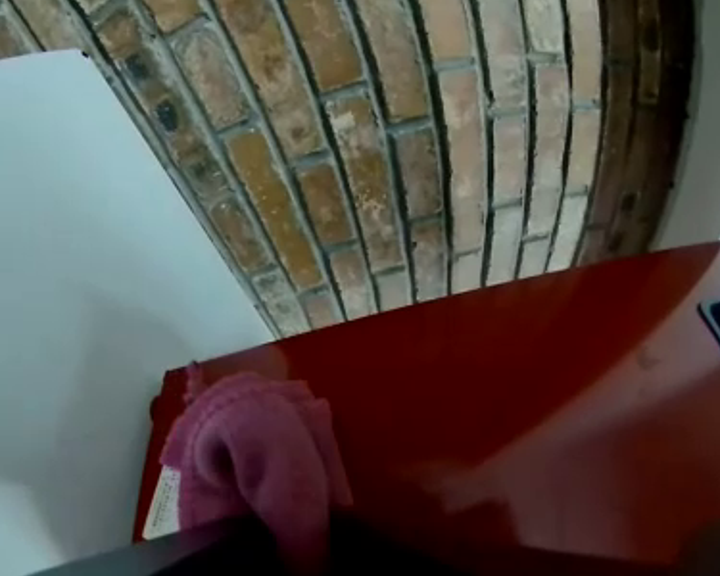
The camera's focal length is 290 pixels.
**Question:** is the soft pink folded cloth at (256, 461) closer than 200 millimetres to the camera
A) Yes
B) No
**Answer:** A)

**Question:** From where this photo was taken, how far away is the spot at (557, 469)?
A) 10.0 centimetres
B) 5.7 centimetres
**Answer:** A)

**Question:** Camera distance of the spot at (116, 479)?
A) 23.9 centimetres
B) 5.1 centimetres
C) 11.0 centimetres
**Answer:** C)

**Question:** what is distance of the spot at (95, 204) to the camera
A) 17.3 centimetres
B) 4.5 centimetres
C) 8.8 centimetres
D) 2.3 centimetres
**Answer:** A)

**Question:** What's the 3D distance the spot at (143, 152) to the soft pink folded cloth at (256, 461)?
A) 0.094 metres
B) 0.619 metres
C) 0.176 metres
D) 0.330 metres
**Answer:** D)

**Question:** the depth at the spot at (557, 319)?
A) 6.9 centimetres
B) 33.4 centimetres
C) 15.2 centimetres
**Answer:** C)

